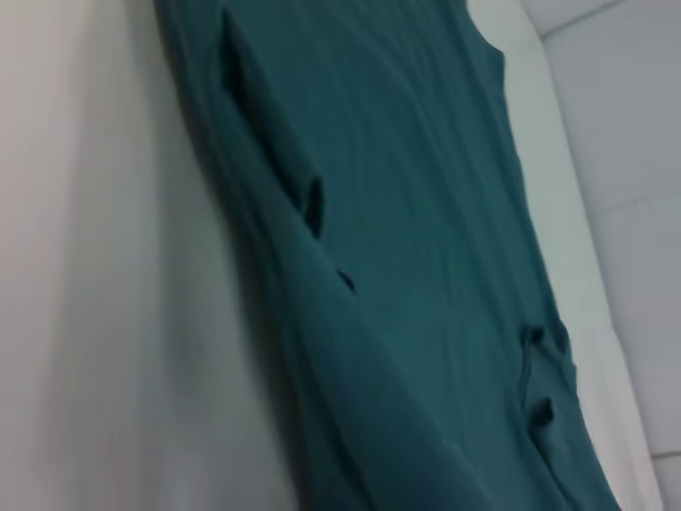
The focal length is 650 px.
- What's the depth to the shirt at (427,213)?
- approx. 0.439m
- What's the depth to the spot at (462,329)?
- approx. 0.425m
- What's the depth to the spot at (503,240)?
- approx. 0.572m
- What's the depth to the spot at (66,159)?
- approx. 0.200m
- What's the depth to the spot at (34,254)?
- approx. 0.180m
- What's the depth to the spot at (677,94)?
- approx. 1.039m
